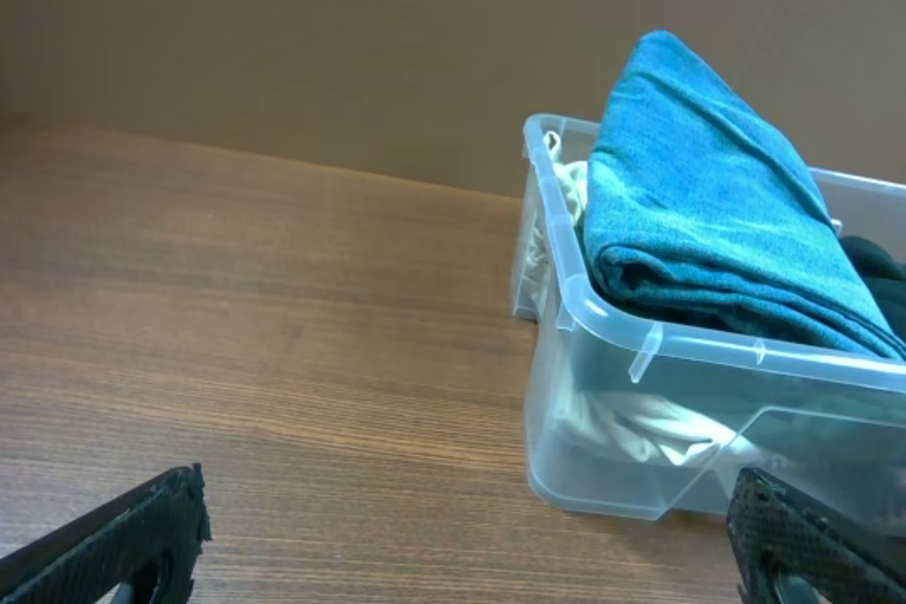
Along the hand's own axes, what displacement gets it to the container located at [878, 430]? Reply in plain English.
It's 18.4 cm to the right, 8.6 cm down and 12.3 cm forward in the gripper's frame.
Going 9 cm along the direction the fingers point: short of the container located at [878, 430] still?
Yes.
